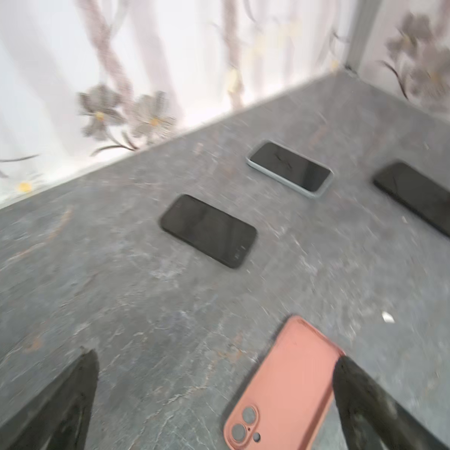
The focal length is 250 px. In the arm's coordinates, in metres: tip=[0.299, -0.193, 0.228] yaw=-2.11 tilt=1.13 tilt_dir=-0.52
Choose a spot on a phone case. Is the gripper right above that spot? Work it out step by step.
Phone case: at (282, 385)
Spot straight below the gripper: (222, 409)
Gap right in the picture ≈ 0.067 m
Gap up in the picture ≈ 0.018 m
Picture right, in the arm's axes = (cos(yaw), sin(yaw)) = (cos(-2.11), sin(-2.11)) = (-0.513, -0.858)
Picture up, in the arm's axes = (-sin(yaw), cos(yaw)) = (0.858, -0.513)
Move = gap right · picture right + gap up · picture up = 0.067 · (-0.513, -0.858) + 0.018 · (0.858, -0.513) = (-0.019, -0.067) m
Target = tip + move = (0.299, -0.193) + (-0.019, -0.067) = (0.280, -0.260) m
Distance to move = √((-0.019)² + (-0.067)²) = 0.070 m
Lined up (within 0.02 m)? 0.070 ≥ 0.02, so no
